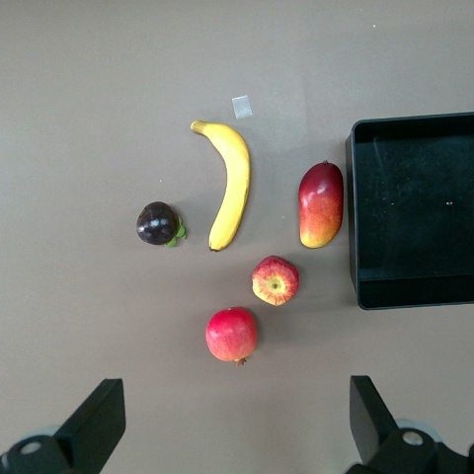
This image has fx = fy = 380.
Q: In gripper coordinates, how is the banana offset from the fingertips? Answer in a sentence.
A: Move 4.8 cm to the left, 17.7 cm up and 38.9 cm forward.
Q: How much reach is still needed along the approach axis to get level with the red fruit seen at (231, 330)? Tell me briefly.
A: About 38.5 cm.
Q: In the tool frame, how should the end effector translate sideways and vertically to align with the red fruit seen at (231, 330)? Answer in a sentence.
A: The gripper should go 3.7 cm to the left and 10.1 cm down.
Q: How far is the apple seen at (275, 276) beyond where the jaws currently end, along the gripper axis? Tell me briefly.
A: Approx. 37.7 cm.
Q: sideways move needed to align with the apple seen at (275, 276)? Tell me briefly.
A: That's 2.5 cm to the right.
